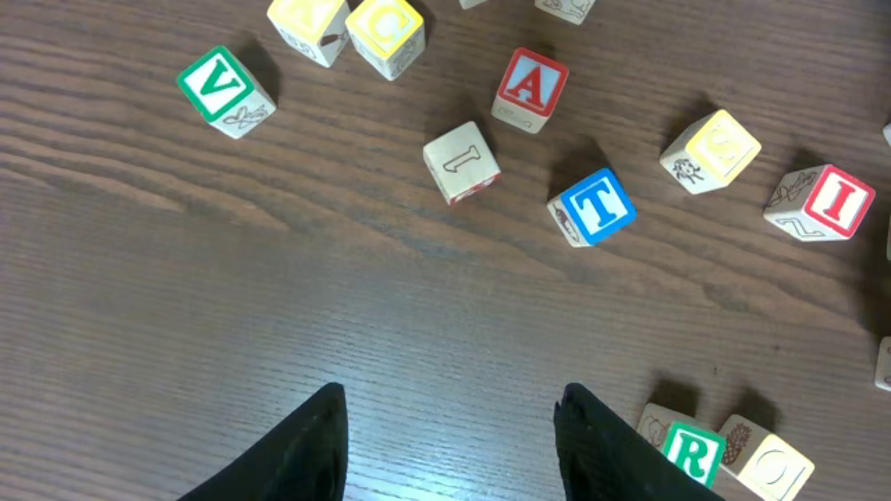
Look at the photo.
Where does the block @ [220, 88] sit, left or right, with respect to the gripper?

left

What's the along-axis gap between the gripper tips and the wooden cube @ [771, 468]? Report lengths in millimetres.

approximately 85 mm

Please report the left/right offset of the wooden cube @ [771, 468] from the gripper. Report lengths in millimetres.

165 mm to the right

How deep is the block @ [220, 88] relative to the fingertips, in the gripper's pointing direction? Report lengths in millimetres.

approximately 166 mm

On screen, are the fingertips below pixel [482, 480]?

no

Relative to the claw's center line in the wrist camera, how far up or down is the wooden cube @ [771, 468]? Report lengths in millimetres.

127 mm down

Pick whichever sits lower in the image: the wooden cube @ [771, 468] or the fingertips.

the wooden cube @ [771, 468]

